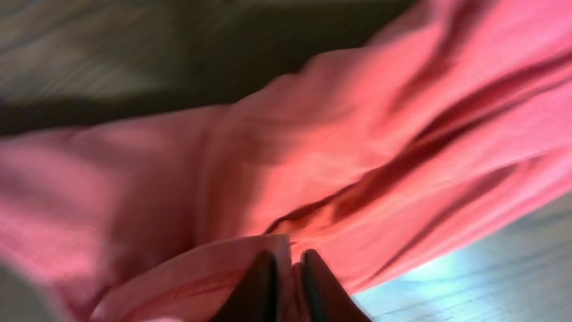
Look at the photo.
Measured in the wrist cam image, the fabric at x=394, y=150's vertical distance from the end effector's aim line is 0.5 centimeters up.
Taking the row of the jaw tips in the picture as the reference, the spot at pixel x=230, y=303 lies below it.
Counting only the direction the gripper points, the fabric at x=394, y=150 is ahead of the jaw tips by 7.9 centimeters.
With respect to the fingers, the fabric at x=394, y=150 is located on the right.
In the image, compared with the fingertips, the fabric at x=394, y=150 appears higher.
